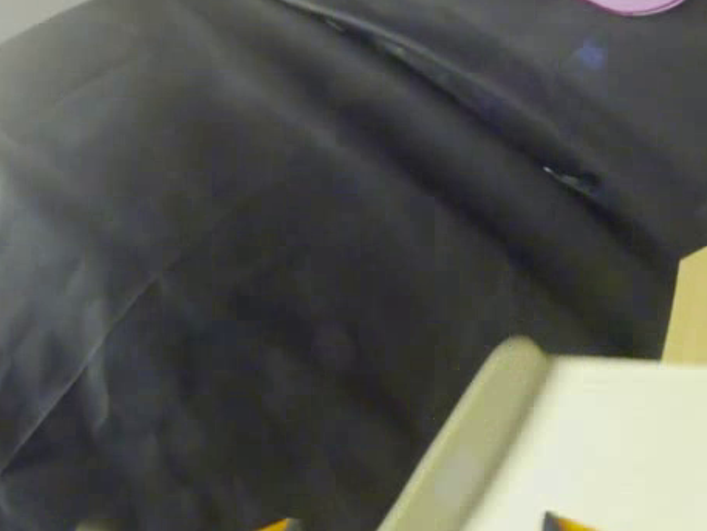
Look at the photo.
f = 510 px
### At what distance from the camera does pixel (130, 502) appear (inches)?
19.8 in

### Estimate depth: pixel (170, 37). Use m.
0.871 m

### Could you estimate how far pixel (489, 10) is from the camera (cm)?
75.7 cm

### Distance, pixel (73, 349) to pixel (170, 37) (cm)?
69.8 cm

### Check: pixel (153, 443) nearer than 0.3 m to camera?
no

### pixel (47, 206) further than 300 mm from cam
yes

